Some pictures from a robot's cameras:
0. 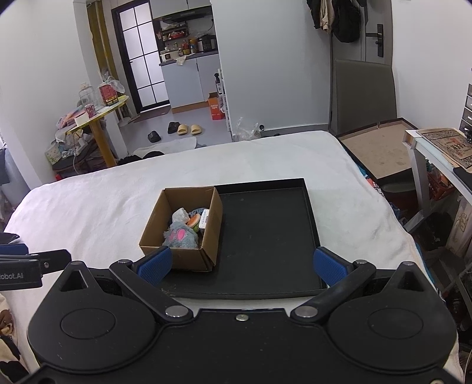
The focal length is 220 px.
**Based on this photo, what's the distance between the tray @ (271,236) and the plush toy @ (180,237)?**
21.3 cm

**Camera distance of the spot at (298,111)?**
175.5 cm

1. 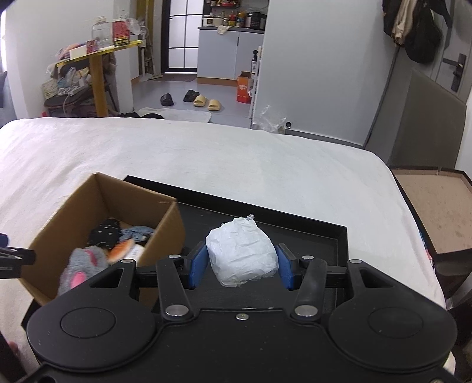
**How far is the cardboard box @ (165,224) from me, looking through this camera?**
23.3 cm

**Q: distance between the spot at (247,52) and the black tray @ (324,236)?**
242.6 cm

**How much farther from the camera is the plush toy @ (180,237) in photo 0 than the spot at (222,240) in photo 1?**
32.4 cm

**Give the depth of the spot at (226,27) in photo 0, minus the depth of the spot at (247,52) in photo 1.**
-81.5 cm

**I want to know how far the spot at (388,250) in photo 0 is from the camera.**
41.7 cm

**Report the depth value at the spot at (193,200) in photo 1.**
36.9 cm

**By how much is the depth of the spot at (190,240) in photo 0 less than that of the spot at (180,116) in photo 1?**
113.8 cm

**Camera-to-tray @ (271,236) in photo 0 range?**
52.0 cm

